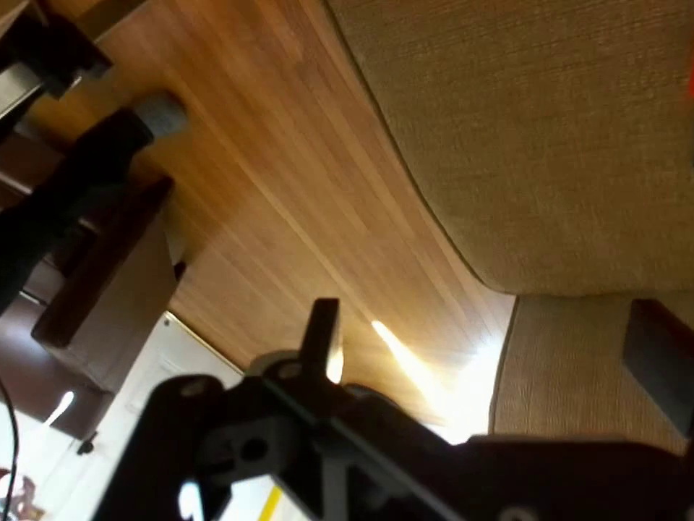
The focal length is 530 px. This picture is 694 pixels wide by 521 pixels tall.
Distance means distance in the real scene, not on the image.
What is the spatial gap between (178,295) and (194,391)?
7.765 feet

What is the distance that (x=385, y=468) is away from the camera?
0.081 meters

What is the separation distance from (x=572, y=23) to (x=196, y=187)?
137.3 centimetres

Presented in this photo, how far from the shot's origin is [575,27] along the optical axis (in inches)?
15.01

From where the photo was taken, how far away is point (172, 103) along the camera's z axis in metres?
1.309

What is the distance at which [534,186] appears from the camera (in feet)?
1.683

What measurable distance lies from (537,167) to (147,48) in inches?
40.78

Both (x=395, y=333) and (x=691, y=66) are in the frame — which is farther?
(x=395, y=333)

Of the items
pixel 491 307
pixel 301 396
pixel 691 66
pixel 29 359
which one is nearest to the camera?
pixel 301 396

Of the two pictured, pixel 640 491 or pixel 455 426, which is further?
pixel 455 426

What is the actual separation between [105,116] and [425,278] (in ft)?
3.265

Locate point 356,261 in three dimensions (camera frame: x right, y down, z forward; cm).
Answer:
(2.9, 0.3, 161.5)

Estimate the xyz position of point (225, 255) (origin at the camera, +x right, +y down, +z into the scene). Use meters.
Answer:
(-0.425, -0.016, 1.895)

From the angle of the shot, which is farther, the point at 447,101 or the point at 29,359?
the point at 29,359

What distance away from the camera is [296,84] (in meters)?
1.131

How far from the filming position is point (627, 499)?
79 millimetres

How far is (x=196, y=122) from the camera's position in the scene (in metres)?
1.370

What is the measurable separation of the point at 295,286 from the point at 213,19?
0.984 m

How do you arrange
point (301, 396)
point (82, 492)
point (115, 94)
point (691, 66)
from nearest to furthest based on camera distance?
point (301, 396), point (691, 66), point (115, 94), point (82, 492)

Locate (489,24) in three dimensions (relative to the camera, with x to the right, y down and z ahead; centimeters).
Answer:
(11.1, -18.3, 40.5)

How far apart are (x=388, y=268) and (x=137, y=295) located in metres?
0.768

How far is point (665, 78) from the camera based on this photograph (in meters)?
0.383

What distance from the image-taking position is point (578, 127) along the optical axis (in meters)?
0.444
